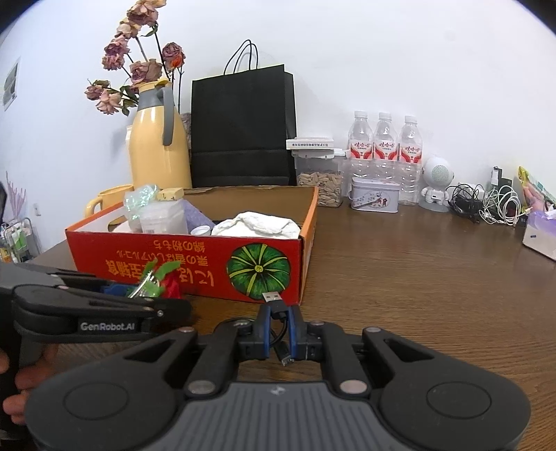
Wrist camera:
Which is nearest the camera out of the black paper bag @ <243, 132> and the spot at pixel <438, 372>? Answer in a sentence.
Answer:
The spot at pixel <438, 372> is closer.
Estimate how far from the lens the yellow thermos jug @ <156, 146> is. Tell me briefly.
Answer:
Looks like 46.9 centimeters.
Please tell me the depth of the box @ <195, 267> as seen from the camera. Answer in a sentence.
Answer:
It's 24.4 centimeters away.
How much distance separates the camera from the spot at pixel <326, 269>? Answer in a sentence.
Answer:
I'd estimate 30.9 centimeters.
What distance is the tin @ <374, 200> from the camera at? Answer in a sentence.
Answer:
It's about 52.3 centimeters away.
distance from camera to the spot at pixel <498, 292>? Answer in a sentence.
Answer:
I'd say 23.4 centimeters.
depth from camera for the spot at pixel <430, 144>
Answer in a sentence.
Answer:
Its depth is about 55.3 centimeters.
Which is nearer to us in this shot, the spot at pixel <241, 220> or the spot at pixel <449, 156>? Answer in a sentence.
Answer:
The spot at pixel <241, 220> is nearer the lens.
